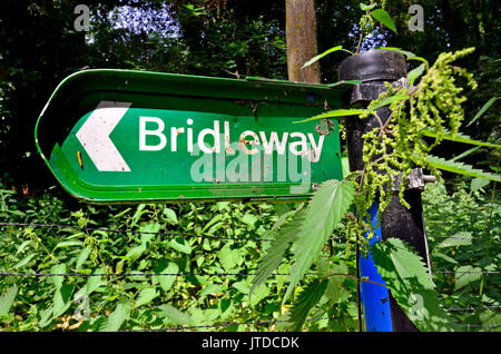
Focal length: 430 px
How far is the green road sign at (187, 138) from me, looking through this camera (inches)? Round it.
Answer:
That's 21 inches.
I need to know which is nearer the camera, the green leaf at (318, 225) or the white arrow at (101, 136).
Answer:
That would be the green leaf.
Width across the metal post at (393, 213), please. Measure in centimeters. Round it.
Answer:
9 centimeters wide.
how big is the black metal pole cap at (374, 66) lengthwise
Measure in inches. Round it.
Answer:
Roughly 3 inches.
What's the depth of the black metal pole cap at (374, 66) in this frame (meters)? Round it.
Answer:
0.54 meters, roughly.
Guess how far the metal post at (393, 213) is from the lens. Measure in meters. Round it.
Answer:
Around 0.53 meters.
